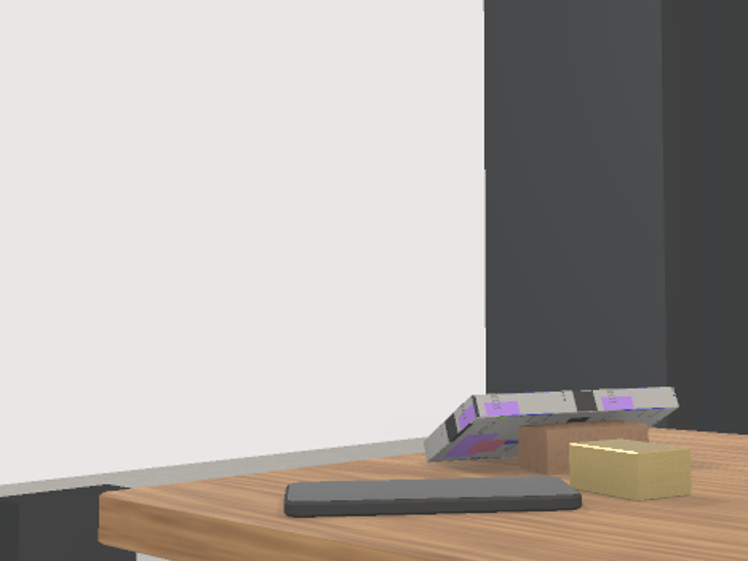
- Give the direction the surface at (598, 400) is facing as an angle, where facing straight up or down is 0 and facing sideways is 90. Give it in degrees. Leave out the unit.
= 64
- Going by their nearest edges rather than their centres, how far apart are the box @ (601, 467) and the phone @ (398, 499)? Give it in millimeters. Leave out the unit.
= 10
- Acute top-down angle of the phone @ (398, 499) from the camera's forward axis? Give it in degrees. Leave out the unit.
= 87
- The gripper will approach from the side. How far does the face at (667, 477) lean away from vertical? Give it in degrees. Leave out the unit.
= 0
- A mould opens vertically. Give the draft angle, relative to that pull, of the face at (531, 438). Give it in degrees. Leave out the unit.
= 0
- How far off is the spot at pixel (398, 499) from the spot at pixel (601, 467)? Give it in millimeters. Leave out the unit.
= 128
